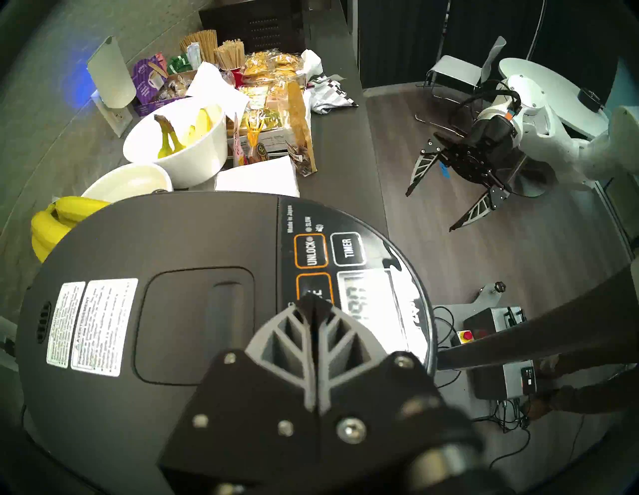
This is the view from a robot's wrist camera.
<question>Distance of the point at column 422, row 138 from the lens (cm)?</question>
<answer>193</answer>
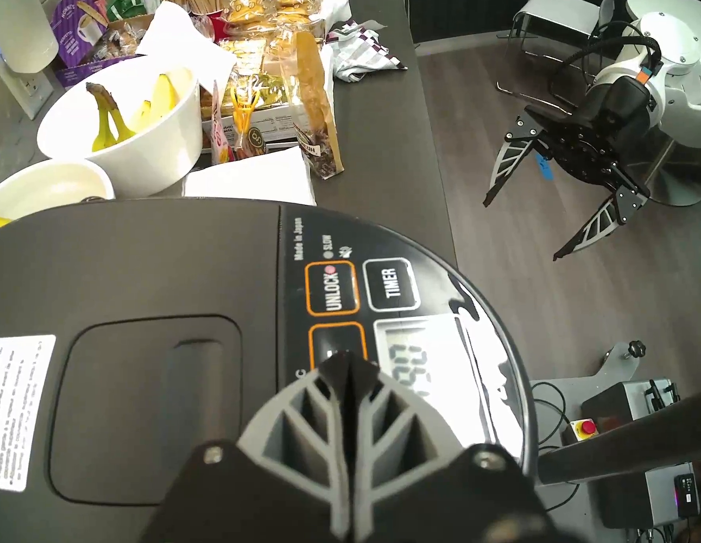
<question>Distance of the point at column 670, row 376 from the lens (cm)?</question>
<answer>123</answer>
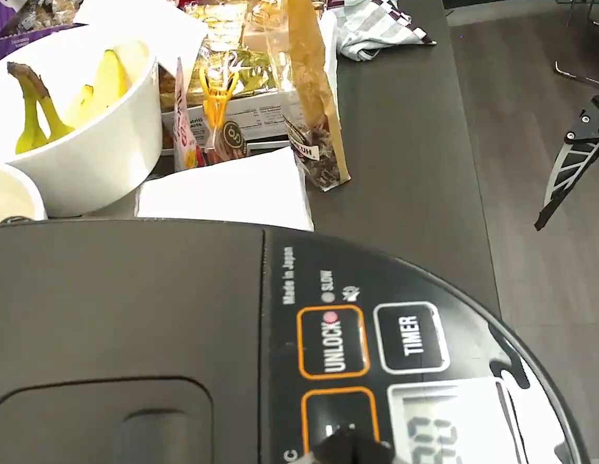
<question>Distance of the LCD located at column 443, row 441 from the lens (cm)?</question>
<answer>11</answer>
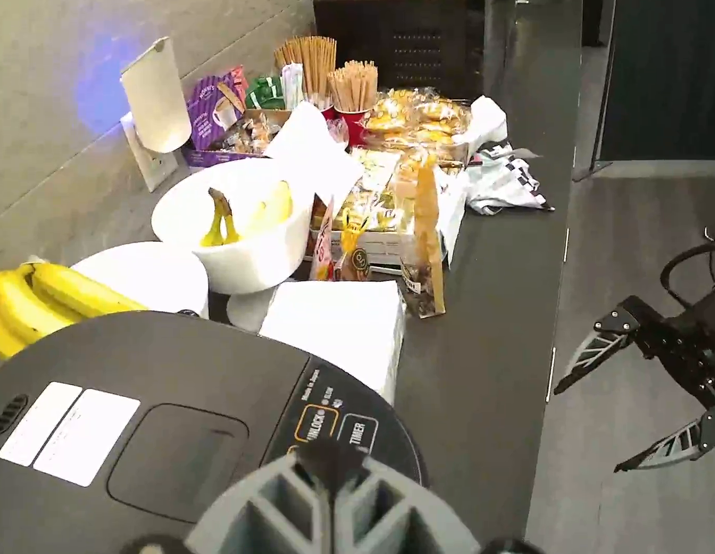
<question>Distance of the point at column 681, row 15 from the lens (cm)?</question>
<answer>205</answer>
